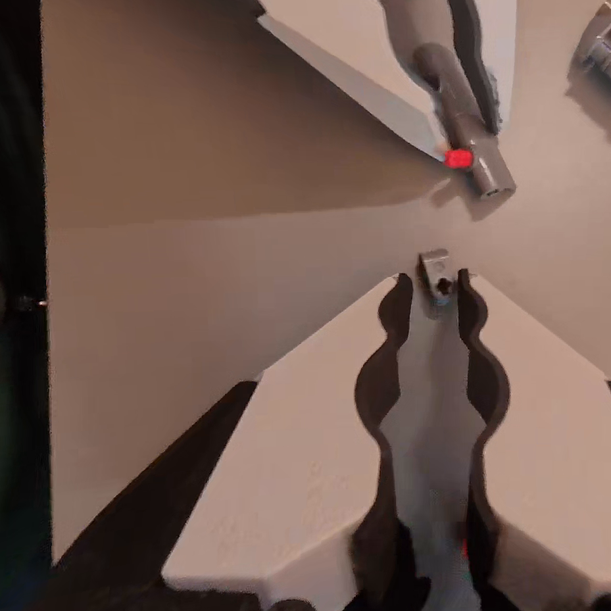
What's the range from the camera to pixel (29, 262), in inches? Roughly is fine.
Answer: Approx. 7 inches.
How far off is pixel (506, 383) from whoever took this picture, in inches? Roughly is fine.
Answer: Approx. 3 inches.
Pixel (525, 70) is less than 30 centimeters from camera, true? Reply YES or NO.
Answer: YES.
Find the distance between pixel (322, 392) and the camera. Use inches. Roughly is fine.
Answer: Approx. 4 inches.
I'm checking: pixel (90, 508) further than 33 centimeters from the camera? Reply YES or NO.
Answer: NO.
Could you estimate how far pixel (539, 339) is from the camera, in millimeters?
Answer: Approx. 97 millimeters.
